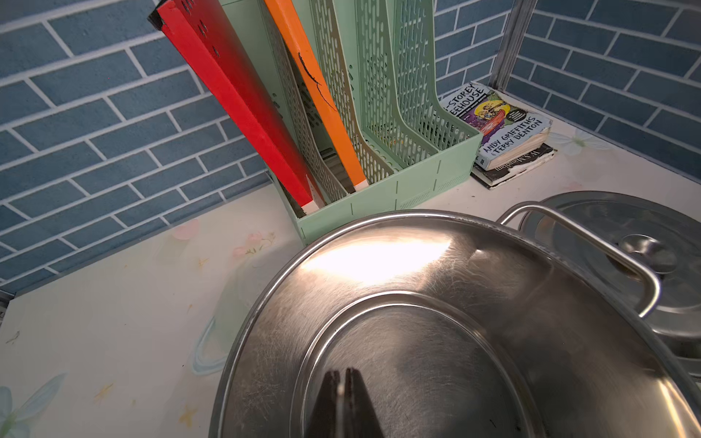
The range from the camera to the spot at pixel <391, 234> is 22.7 centimetres.
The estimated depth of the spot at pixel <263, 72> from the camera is 42.9 centimetres.
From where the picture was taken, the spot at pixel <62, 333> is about 38.8 centimetres away.
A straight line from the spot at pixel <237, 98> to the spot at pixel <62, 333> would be 46.4 centimetres long.
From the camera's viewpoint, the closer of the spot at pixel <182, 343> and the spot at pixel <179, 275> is the spot at pixel <182, 343>.
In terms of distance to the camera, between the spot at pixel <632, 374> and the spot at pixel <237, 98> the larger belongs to the spot at pixel <237, 98>.
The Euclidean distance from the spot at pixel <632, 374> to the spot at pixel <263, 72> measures 54.7 centimetres.
